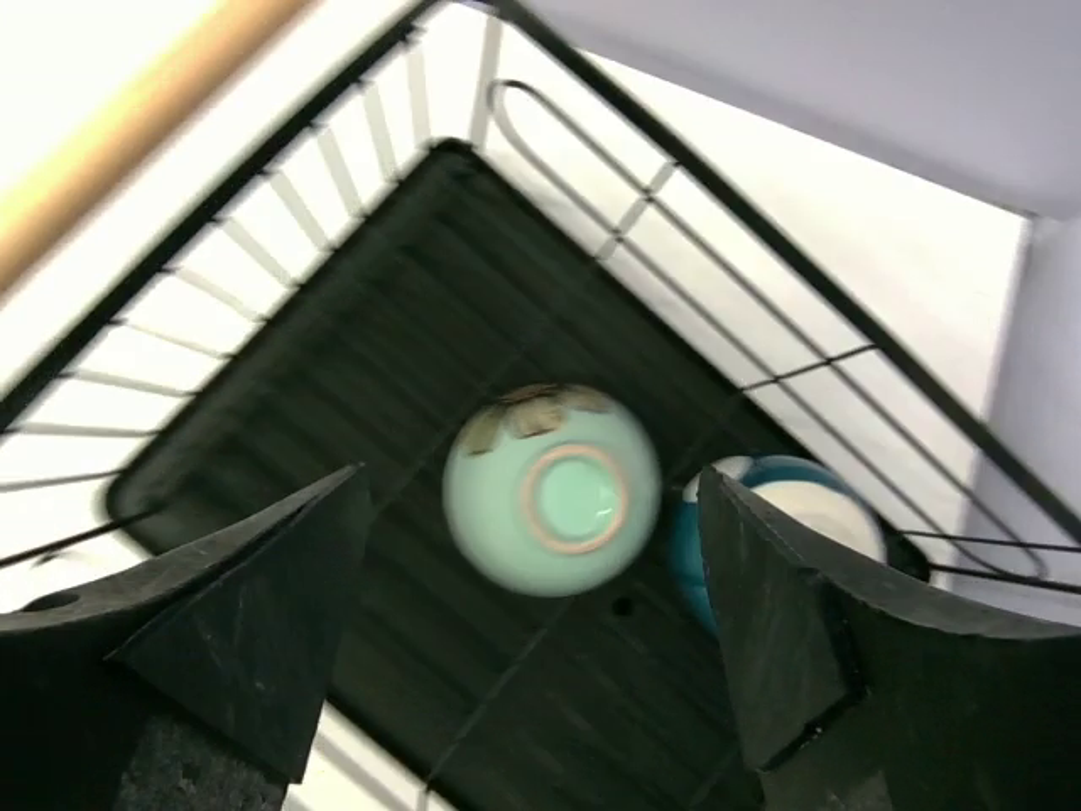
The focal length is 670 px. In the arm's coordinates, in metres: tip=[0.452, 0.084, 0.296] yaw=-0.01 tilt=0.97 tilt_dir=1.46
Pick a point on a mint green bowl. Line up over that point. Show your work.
Mint green bowl: pixel (549, 477)
Spot straight below the gripper: (495, 471)
Gap right in the picture ≈ 0.025 m
Gap up in the picture ≈ -0.003 m
Picture right, in the arm's axes = (cos(yaw), sin(yaw)) = (cos(-0.01), sin(-0.01)) = (1.000, -0.010)
Picture up, in the arm's axes = (-sin(yaw), cos(yaw)) = (0.010, 1.000)
Move = gap right * picture right + gap up * picture up = 0.025 * (1.000, -0.010) + (-0.003) * (0.010, 1.000) = (0.025, -0.003) m
New position = tip + move = (0.452, 0.084) + (0.025, -0.003) = (0.477, 0.081) m
Distance to move = sqrt(0.025^2 + (-0.003)^2) = 0.025 m
Lined up before moving (within 0.02 m)? 0.025 >= 0.02, so no
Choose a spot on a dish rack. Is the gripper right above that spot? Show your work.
Dish rack: pixel (475, 271)
Spot straight below the gripper: (495, 471)
Gap right in the picture ≈ -0.010 m
Gap up in the picture ≈ 0.120 m
Picture right, in the arm's axes = (cos(yaw), sin(yaw)) = (cos(-0.01), sin(-0.01)) = (1.000, -0.010)
Picture up, in the arm's axes = (-sin(yaw), cos(yaw)) = (0.010, 1.000)
Move = gap right * picture right + gap up * picture up = -0.010 * (1.000, -0.010) + 0.120 * (0.010, 1.000) = (-0.009, 0.120) m
New position = tip + move = (0.452, 0.084) + (-0.009, 0.120) = (0.443, 0.204) m
Distance to move = sqrt((-0.009)^2 + 0.120^2) = 0.120 m
Lined up (within 0.02 m)? 0.120 >= 0.02, so no
